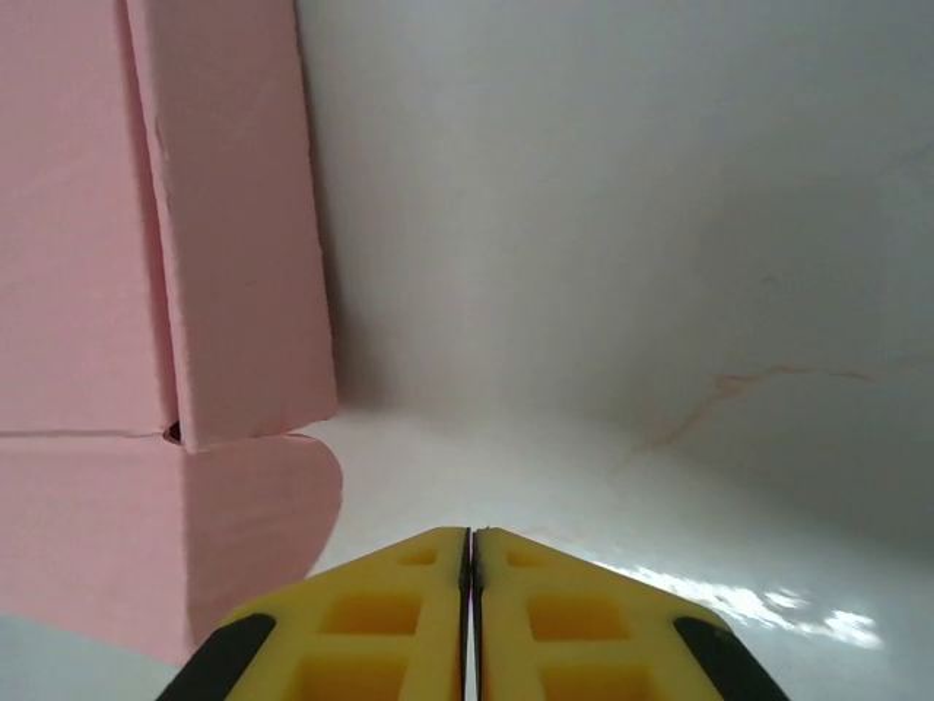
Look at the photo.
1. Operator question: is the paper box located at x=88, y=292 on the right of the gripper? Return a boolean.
False
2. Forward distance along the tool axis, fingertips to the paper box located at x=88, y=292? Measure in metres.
0.031
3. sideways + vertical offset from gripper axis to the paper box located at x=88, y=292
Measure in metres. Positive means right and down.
-0.073, -0.034
